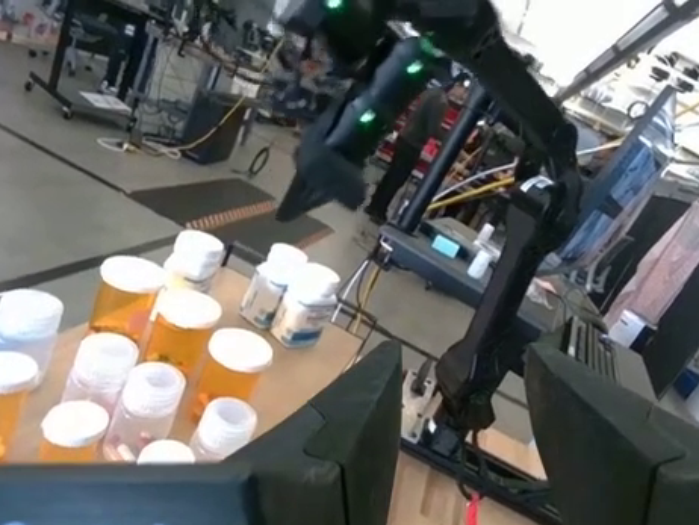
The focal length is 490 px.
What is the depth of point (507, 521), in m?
0.648
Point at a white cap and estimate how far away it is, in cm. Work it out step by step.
Location: (2, 375)
Edge pixels: (3, 351), (3, 394)
Span in the image = 394 − 351 = 43 px
Actual span ≈ 2.3 cm
Distance from the camera = focal length × actual span / span in the image = 490 × 2.3 / 43 = 26.2 cm
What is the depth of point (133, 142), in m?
3.742
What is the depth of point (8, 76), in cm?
373.8
